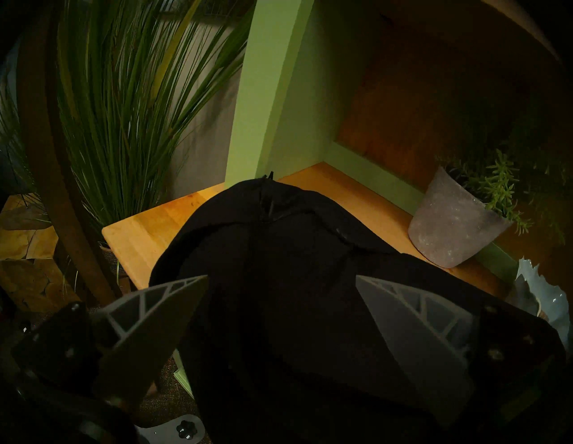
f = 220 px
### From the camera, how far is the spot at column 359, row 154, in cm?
46 centimeters

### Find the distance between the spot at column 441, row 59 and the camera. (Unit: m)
0.30 meters

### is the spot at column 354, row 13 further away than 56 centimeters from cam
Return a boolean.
false

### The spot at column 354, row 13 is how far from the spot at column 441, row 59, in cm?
18 centimeters

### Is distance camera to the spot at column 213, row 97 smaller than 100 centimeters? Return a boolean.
true

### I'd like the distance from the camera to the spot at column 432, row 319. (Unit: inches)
3 inches

